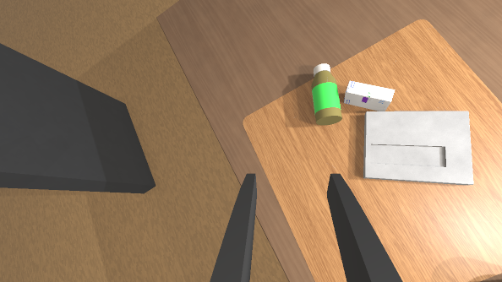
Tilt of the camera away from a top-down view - 25°
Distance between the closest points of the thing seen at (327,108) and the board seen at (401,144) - 0.04 meters
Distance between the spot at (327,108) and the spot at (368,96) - 0.07 meters
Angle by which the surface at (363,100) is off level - 90°
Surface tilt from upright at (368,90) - 90°
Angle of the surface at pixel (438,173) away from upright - 90°
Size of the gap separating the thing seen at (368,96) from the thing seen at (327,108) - 0.01 meters
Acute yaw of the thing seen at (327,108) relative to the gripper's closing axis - 85°
